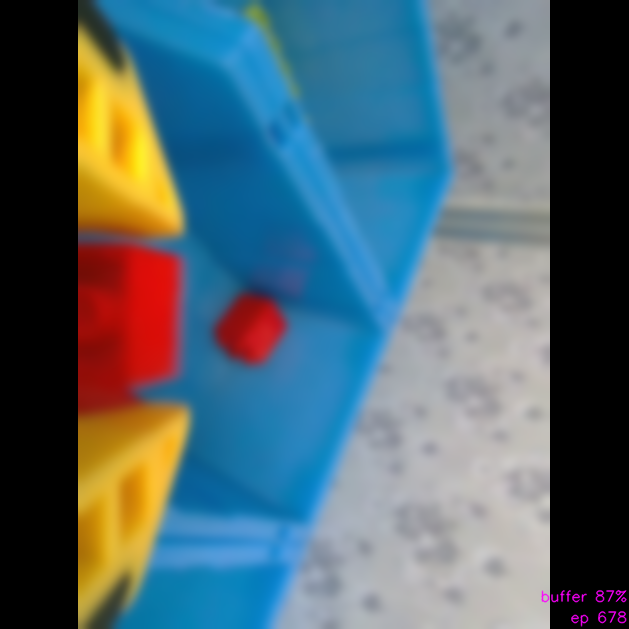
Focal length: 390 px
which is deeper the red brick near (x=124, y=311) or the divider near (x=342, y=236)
The divider.
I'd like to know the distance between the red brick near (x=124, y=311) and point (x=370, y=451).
28.6cm.
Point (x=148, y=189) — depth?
7.1cm.
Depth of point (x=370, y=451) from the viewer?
32.7cm.
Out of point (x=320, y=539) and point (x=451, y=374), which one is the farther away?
Point (x=451, y=374).
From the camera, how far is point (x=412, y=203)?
31.1cm.
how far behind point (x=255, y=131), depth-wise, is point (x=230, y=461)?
12.2cm.
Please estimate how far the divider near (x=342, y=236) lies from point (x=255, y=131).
7.2cm.
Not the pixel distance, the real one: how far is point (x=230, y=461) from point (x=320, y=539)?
10.2cm.
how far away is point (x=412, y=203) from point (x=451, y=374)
15.6cm.
